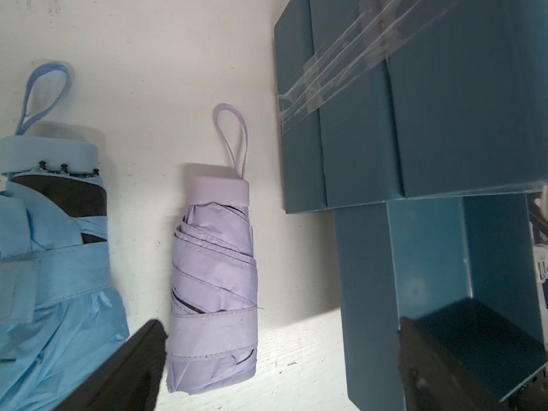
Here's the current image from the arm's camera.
If this photo were rotated 90 degrees clockwise, would the purple umbrella near <212, 341> end up below or above the blue umbrella near <57, 328>? Format: JSON Answer: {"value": "below"}
Copying the photo's arrangement of the blue umbrella near <57, 328> and the purple umbrella near <212, 341> onto a shelf, which side would the purple umbrella near <212, 341> occupy, right or left? Format: JSON Answer: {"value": "right"}
